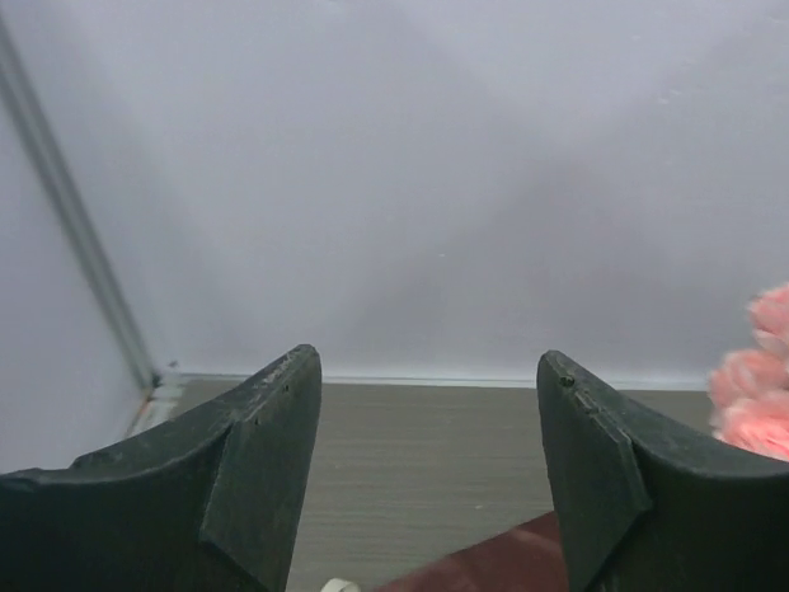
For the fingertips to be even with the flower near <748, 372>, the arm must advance 10.3 cm.
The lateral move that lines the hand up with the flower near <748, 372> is 20.4 cm right.
